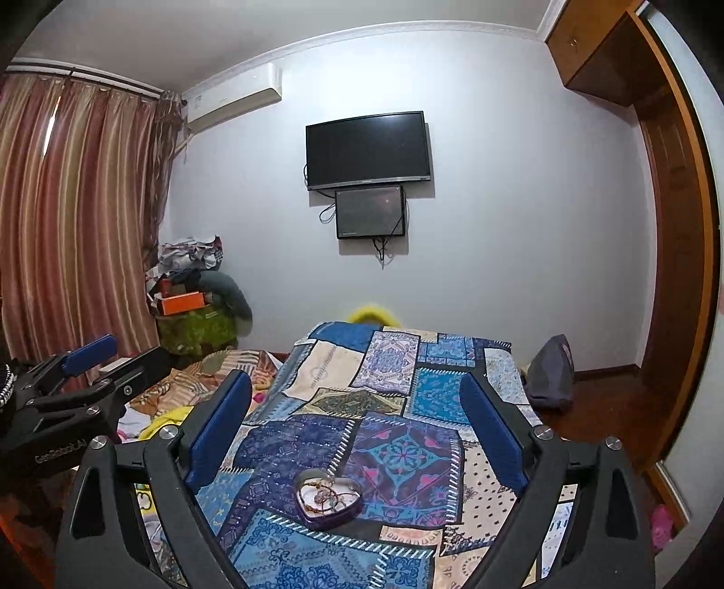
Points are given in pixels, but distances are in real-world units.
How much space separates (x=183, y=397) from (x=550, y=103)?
2553 millimetres

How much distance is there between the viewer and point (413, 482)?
1.222 feet

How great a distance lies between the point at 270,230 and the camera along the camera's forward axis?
1.798m

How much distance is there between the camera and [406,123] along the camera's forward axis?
137.0 cm

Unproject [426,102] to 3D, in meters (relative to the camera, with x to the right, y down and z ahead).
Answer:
(0.453, -1.220, 1.369)

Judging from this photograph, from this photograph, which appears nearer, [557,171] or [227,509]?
[227,509]

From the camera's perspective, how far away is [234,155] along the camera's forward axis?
1.762 meters

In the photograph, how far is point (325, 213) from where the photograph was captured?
168.1 centimetres

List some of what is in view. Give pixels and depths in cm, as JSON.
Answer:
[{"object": "grey bag", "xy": [550, 372], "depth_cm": 127.0}]

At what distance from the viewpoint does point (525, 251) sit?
1.413 m

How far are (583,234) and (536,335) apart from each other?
727 mm

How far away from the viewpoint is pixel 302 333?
1.893 m

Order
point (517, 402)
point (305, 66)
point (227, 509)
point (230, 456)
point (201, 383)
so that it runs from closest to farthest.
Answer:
point (227, 509), point (230, 456), point (517, 402), point (201, 383), point (305, 66)

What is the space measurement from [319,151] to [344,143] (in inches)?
6.34

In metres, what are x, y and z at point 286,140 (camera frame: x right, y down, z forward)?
(-0.455, -1.083, 1.645)

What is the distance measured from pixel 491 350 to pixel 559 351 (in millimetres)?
874

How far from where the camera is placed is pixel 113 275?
140.6 centimetres

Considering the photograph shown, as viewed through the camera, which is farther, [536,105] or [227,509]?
[536,105]
